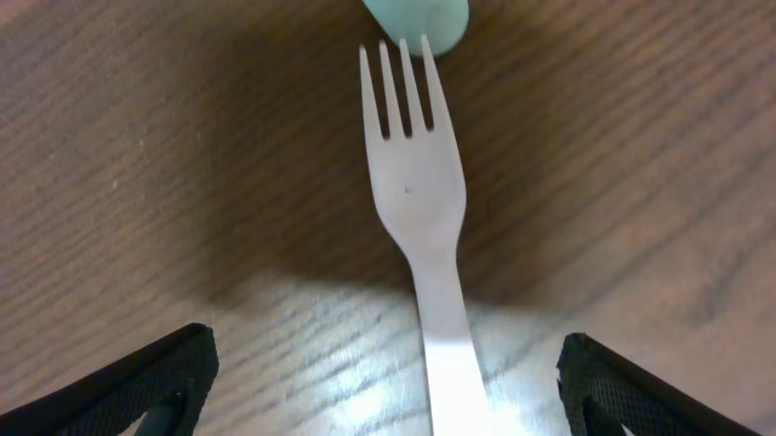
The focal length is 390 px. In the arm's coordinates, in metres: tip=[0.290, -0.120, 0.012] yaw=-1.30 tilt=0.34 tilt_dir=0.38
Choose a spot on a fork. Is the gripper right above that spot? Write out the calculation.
Fork: at (416, 171)
Spot straight below the gripper: (387, 323)
Gap right in the picture ≈ 0.008 m
Gap up in the picture ≈ 0.047 m
Picture right, in the arm's axes = (cos(yaw), sin(yaw)) = (cos(-1.30), sin(-1.30)) = (0.267, -0.964)
Picture up, in the arm's axes = (-sin(yaw), cos(yaw)) = (0.964, 0.267)
Move = gap right · picture right + gap up · picture up = 0.008 · (0.267, -0.964) + 0.047 · (0.964, 0.267) = (0.047, 0.005) m
Target = tip + move = (0.290, -0.120) + (0.047, 0.005) = (0.337, -0.115) m
Distance to move = √(0.047² + 0.005²) = 0.047 m
Lined up (within 0.02 m)? 0.047 ≥ 0.02, so no
